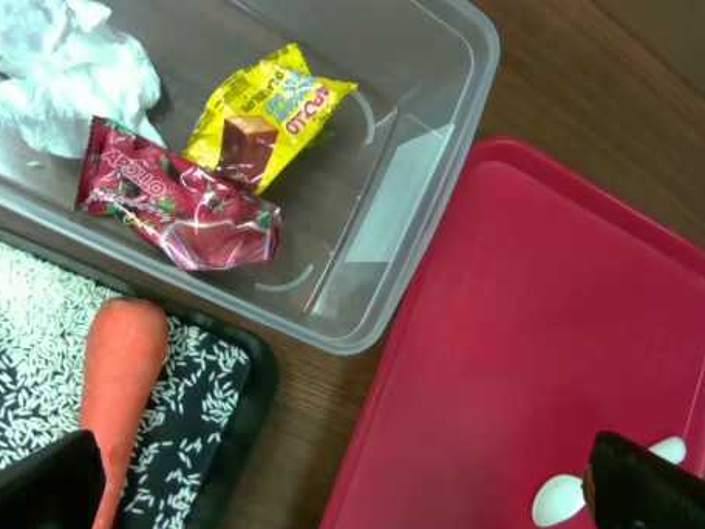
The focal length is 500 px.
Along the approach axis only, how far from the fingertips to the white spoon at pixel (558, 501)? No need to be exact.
18cm

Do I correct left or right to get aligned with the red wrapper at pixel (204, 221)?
left

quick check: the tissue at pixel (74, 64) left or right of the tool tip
left

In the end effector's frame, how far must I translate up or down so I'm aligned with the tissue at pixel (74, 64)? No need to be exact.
6cm up

